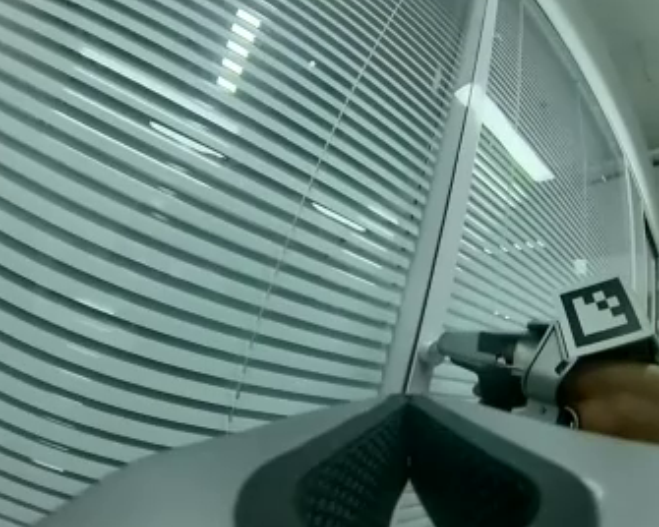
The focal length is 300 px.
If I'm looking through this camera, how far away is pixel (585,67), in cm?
Roughly 77.6cm.
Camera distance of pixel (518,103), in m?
Roughly 0.512m.
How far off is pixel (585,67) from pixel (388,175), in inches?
Roughly 49.1in.
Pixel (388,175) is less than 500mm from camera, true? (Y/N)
Y.
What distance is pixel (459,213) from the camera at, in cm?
Roughly 35.6cm.
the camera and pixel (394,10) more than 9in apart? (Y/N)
Y.
